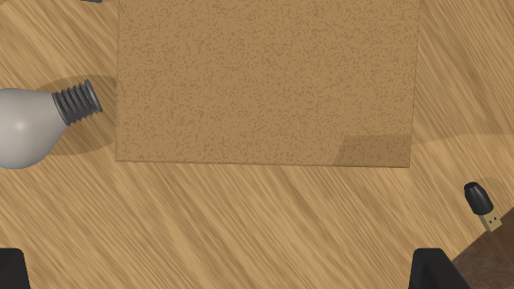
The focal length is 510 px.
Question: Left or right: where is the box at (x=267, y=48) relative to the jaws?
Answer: It's right for the box.

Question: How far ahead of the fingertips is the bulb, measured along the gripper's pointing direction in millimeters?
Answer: Something like 97 mm.

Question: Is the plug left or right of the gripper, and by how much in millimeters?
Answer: 139 mm right, more or less.

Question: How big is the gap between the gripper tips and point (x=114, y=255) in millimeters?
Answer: Something like 147 mm.

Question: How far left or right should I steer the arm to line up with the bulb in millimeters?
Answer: Looks like 86 mm left.

